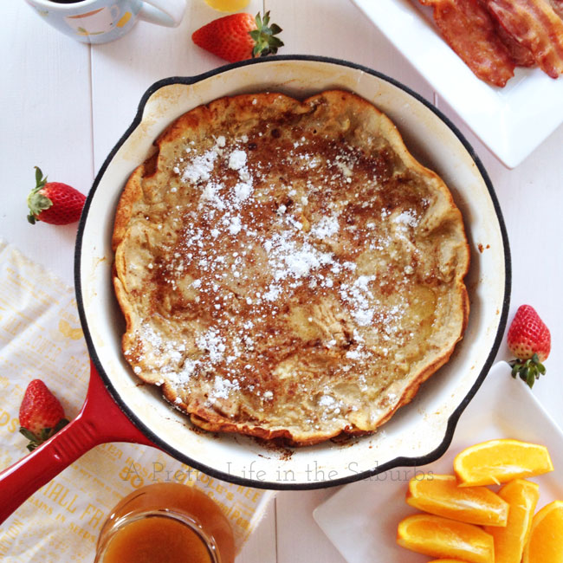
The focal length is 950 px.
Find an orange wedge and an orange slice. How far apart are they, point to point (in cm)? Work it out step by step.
Orange wedge: pixel (501, 462), depth ≈ 61.7 cm
Orange slice: pixel (456, 500), depth ≈ 61.4 cm
Gap across the image ≈ 3.8 cm
Depth gap = 61.7 − 61.4 = 0.3 cm
Total distance = √(gap across the image² + depth gap²) = √(3.8² + 0.3²) = 3.8 cm
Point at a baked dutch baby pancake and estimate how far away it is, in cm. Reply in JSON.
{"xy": [289, 268], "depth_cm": 59.7}
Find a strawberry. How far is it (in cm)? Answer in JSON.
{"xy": [239, 36], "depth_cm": 61.2}
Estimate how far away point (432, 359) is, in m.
0.58
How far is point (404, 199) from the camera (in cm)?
60.1
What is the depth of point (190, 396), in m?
0.59
